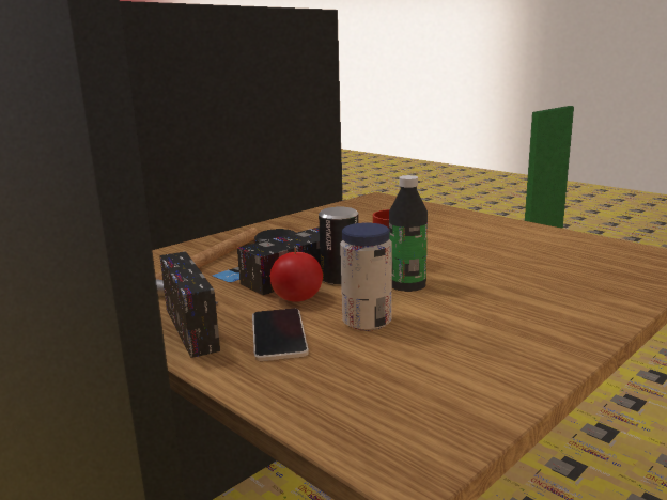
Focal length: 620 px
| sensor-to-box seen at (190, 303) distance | 79.0 cm |
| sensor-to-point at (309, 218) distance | 144.3 cm |
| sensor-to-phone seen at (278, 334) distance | 84.8 cm |
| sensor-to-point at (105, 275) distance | 26.8 cm |
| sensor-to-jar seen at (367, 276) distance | 83.6 cm |
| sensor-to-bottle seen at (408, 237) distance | 97.2 cm |
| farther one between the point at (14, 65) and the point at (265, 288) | the point at (265, 288) |
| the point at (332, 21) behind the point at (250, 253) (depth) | 63.5 cm |
